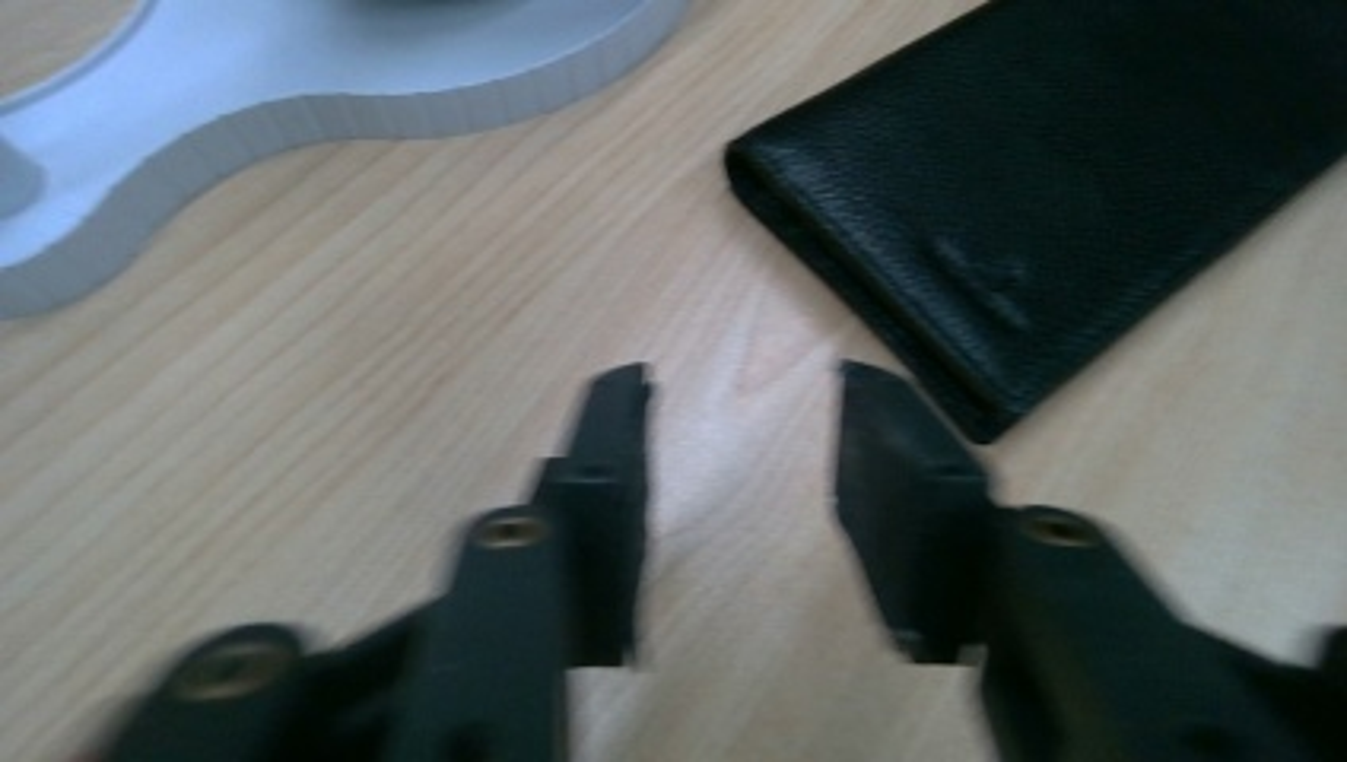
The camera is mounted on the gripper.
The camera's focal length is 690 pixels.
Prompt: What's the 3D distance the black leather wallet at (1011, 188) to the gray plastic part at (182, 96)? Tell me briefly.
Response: Estimated: 0.214 m.

